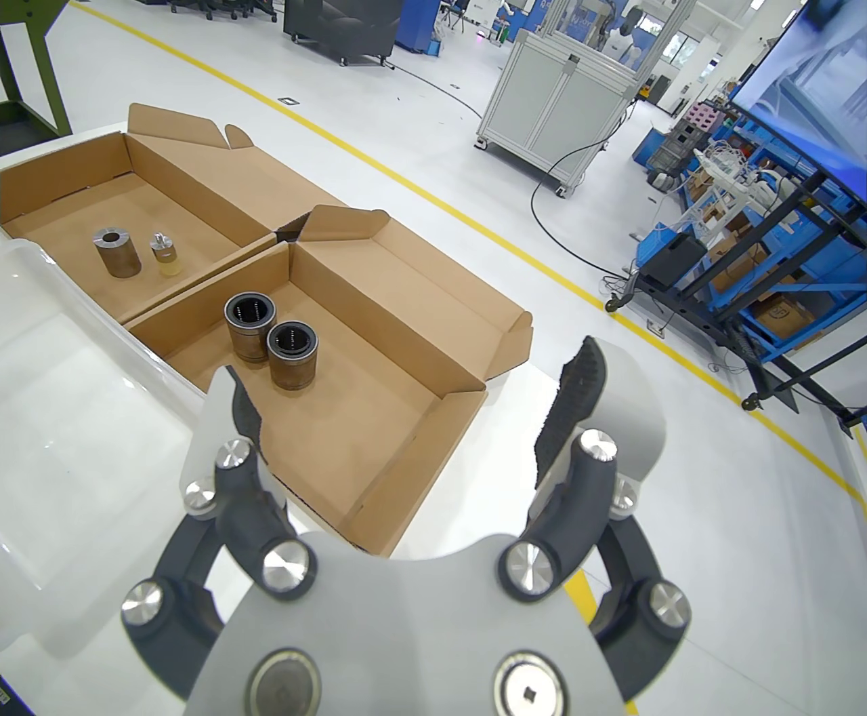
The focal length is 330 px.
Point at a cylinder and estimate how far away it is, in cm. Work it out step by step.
Pixel: (116, 253)
Edges: (106, 229), (130, 277)
Span in pixels = sqrt((130 - 106)^2 + (277 - 229)^2) = 54 px
True span ≈ 6.1 cm
Depth = focal length * true span / span in pixels = 330 * 6.1 / 54 = 37.3 cm
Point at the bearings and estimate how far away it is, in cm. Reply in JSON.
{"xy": [290, 353], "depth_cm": 34.0}
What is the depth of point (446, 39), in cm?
523.0
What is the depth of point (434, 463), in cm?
32.1
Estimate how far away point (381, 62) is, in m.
3.454
